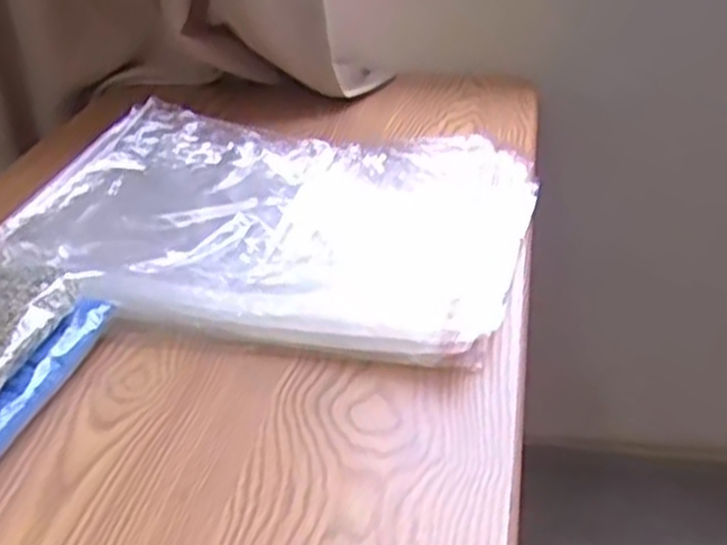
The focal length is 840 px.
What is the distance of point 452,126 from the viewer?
3.369 ft

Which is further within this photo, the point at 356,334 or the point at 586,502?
the point at 586,502

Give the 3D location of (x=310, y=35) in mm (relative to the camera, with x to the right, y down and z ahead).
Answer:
(-64, -286, 1019)

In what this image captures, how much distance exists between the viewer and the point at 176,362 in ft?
2.064

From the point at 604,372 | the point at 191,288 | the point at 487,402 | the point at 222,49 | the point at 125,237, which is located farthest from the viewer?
the point at 604,372

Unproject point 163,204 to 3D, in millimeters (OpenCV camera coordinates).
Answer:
(-181, -62, 773)

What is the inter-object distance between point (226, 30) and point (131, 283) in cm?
52.8

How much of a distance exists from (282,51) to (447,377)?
0.599 m

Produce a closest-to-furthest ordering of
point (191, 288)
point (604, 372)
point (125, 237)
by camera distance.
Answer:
point (191, 288) → point (125, 237) → point (604, 372)

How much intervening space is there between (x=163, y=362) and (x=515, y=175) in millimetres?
374

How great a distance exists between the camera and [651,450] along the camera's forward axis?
1.498 meters

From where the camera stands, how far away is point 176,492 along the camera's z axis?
0.519 meters

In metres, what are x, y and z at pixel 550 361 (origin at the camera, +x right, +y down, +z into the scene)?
(0.328, 0.157, 1.469)

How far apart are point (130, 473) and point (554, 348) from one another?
1.021 m

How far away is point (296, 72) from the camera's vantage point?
42.43 inches

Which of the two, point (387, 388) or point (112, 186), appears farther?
point (112, 186)

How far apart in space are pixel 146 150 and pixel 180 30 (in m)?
0.325

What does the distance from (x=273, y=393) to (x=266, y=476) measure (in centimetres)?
8.1

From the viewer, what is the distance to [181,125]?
2.896 ft

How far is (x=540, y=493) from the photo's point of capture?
1556 millimetres

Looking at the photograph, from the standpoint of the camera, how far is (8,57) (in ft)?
3.798

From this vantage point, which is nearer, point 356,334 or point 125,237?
point 356,334

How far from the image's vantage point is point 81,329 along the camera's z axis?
0.638 meters
